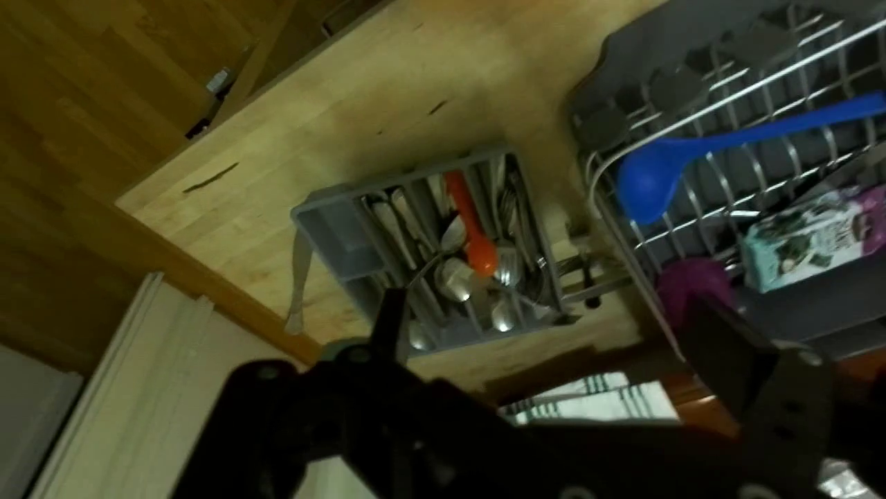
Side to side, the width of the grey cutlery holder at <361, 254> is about 25.3 cm.
